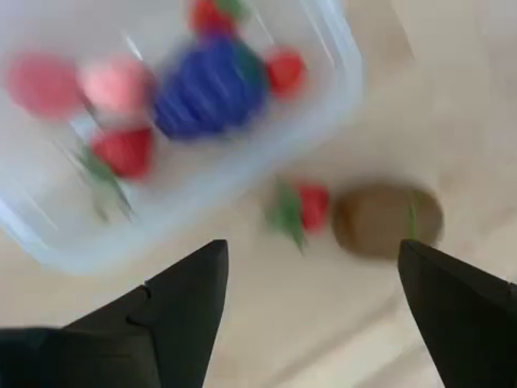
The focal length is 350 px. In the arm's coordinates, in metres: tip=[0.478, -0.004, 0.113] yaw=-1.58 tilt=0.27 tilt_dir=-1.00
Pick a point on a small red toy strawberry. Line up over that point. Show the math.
Small red toy strawberry: pixel (297, 215)
Where the gripper would land: (260, 192)
Gap right in the picture ~ 0.016 m
Gap up in the picture ~ -0.009 m
Picture right, in the arm's axes = (cos(yaw), sin(yaw)) = (cos(-1.58), sin(-1.58)) = (-0.009, -1.000)
Picture up, in the arm's axes = (-sin(yaw), cos(yaw)) = (1.000, -0.009)
Move = gap right * picture right + gap up * picture up = 0.016 * (-0.009, -1.000) + (-0.009) * (1.000, -0.009) = (-0.009, -0.016) m
Goal = tip + move = (0.478, -0.004) + (-0.009, -0.016) = (0.469, -0.020) m
Distance to move = sqrt((-0.009)**2 + (-0.016)**2) = 0.018 m
Lined up before moving (within 0.02 m)? 0.018 < 0.02, so yes
